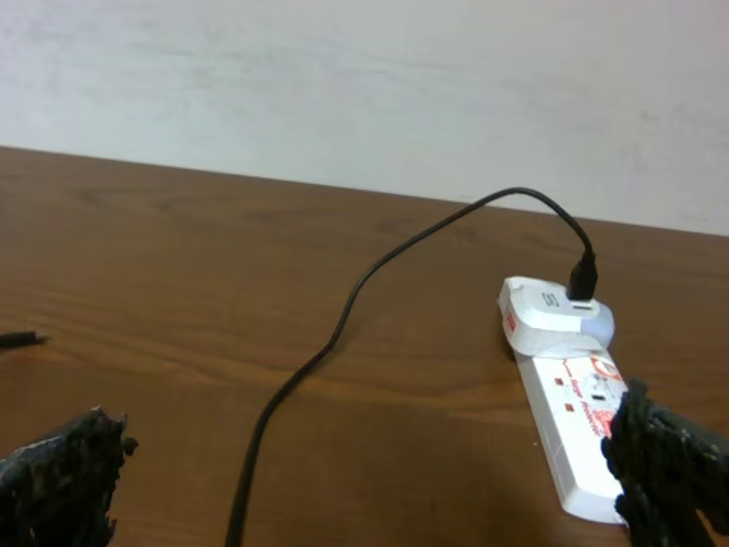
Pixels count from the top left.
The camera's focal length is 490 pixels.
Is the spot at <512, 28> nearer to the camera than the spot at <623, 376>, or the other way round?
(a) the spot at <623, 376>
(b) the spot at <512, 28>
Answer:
(a) the spot at <623, 376>
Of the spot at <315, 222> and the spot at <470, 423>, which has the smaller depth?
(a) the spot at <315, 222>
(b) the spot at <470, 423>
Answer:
(b) the spot at <470, 423>
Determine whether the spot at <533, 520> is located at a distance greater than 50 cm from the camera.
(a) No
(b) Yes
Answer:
(a) No
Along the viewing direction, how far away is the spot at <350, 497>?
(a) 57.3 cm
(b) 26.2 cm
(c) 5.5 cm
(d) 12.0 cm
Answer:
(b) 26.2 cm
